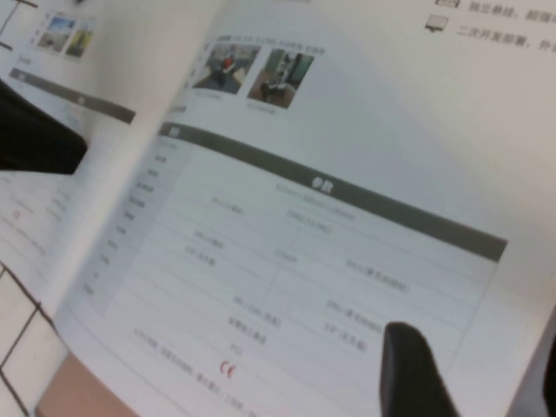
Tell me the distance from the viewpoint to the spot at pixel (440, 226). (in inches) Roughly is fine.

7

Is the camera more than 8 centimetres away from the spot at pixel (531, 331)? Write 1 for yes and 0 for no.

1

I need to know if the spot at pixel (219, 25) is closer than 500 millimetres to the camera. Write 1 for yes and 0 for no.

1

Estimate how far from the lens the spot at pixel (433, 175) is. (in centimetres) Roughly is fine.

20

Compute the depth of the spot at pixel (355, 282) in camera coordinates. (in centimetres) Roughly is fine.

20

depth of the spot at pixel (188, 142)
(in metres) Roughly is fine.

0.26

